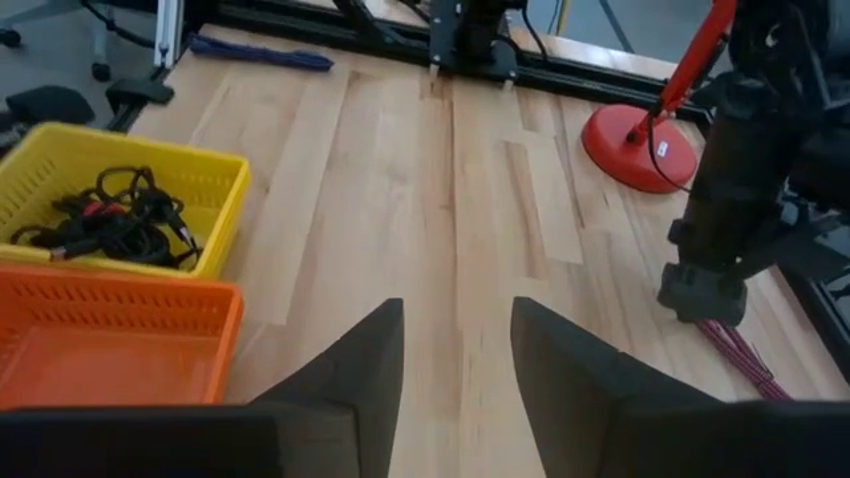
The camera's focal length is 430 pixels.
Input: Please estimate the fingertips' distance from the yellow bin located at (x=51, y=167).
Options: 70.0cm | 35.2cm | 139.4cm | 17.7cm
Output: 35.2cm
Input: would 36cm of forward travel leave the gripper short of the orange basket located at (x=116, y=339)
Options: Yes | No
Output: No
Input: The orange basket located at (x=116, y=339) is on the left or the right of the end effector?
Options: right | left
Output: left
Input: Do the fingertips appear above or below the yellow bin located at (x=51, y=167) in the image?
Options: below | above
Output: below
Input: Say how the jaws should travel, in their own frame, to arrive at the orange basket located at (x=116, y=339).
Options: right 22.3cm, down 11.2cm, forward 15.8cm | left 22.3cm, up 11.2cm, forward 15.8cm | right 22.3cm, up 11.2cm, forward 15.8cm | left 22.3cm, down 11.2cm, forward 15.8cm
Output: left 22.3cm, down 11.2cm, forward 15.8cm
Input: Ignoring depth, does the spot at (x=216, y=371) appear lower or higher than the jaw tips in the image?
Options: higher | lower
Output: lower
